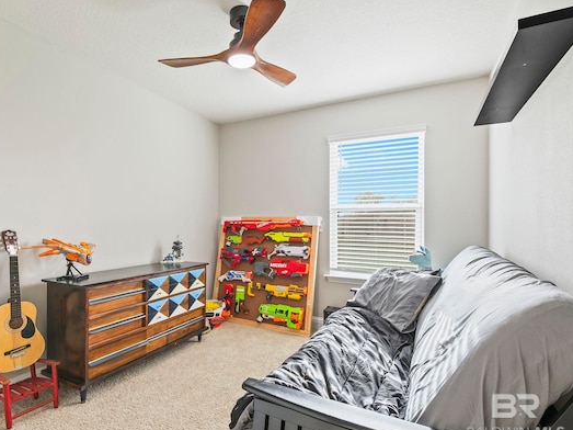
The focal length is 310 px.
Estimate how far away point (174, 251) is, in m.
3.418
